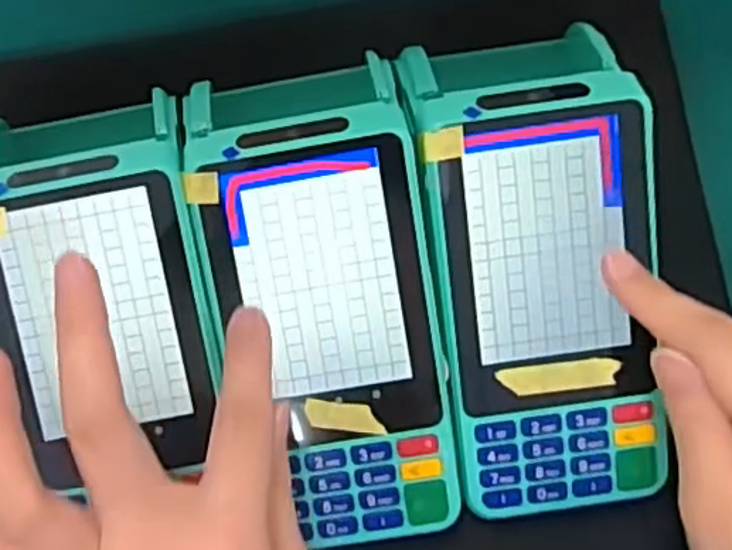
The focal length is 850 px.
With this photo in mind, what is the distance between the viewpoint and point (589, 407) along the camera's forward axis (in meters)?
0.308

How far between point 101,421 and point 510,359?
0.143 m

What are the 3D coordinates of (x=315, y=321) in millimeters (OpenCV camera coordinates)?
(-18, 16, 289)

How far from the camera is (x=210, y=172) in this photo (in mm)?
276

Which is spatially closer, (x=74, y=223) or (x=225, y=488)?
(x=225, y=488)

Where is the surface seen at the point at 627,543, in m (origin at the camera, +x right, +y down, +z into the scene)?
(0.096, 0.100, 0.332)

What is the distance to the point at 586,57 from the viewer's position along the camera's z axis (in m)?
0.312

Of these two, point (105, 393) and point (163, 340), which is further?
point (163, 340)

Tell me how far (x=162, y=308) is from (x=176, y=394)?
3.0 centimetres

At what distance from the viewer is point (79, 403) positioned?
0.224 metres

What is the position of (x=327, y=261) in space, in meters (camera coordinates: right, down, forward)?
(-0.013, -0.004, 0.285)

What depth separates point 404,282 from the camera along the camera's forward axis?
0.945 feet

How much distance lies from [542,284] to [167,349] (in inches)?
5.09

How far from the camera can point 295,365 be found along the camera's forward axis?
0.291 metres

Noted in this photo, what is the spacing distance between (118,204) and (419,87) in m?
0.112

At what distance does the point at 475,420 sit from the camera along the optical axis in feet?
0.998

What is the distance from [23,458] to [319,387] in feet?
0.352

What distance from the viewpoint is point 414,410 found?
29.6cm

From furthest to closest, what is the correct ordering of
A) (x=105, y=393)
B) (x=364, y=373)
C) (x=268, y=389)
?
(x=364, y=373) > (x=268, y=389) > (x=105, y=393)

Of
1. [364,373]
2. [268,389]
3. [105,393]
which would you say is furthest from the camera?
[364,373]

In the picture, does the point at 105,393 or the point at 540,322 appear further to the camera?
the point at 540,322

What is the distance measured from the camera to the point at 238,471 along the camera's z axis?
0.804 ft
